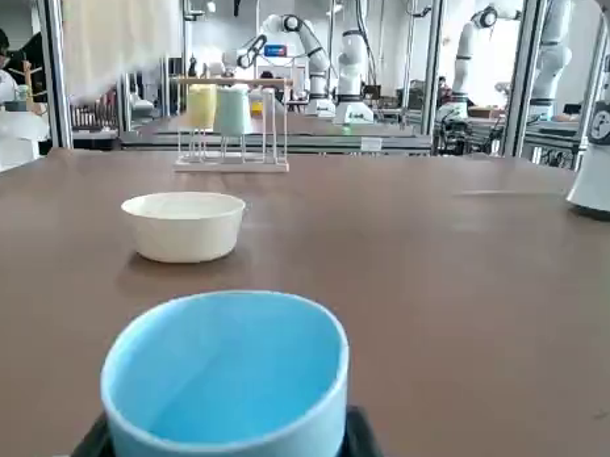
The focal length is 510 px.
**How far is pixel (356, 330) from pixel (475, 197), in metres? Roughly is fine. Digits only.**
0.55

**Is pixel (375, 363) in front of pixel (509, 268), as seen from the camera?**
yes

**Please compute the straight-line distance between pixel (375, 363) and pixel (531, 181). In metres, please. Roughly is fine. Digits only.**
0.82

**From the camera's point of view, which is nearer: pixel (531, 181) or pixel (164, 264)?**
pixel (164, 264)

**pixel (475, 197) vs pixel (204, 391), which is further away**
pixel (475, 197)

